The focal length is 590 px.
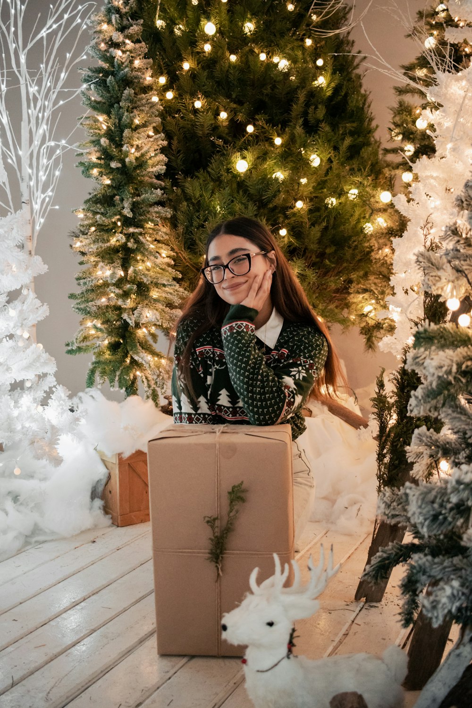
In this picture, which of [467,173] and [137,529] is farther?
[137,529]

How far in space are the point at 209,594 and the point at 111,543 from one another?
97 cm

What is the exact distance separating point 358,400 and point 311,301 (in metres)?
1.19

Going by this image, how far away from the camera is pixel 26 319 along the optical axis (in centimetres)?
247

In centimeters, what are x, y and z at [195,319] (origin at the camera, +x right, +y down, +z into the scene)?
(-14, -11, 195)

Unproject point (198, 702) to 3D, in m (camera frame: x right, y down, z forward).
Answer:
(-0.09, 0.83, 1.39)

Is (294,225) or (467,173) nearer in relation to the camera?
(467,173)

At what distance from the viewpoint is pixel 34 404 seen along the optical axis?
2.46m

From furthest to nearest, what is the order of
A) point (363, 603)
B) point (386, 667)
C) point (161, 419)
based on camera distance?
point (161, 419) > point (363, 603) > point (386, 667)

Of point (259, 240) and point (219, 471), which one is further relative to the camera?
point (259, 240)

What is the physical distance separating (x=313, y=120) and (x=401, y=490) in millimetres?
2238

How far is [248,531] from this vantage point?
147 cm

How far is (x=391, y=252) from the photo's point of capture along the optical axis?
294 cm

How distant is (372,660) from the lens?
1230 mm

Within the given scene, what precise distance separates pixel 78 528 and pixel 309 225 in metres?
1.74

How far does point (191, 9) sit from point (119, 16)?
0.40m

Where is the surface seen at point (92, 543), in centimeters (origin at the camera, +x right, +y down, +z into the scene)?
(-58, 76, 237)

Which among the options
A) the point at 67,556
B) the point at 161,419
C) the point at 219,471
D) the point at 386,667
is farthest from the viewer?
the point at 161,419

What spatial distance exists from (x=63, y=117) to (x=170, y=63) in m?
1.53

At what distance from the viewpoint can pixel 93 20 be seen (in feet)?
8.31

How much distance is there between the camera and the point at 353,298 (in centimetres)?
305

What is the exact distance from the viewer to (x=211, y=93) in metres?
2.80

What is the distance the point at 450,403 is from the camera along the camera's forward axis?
104 cm
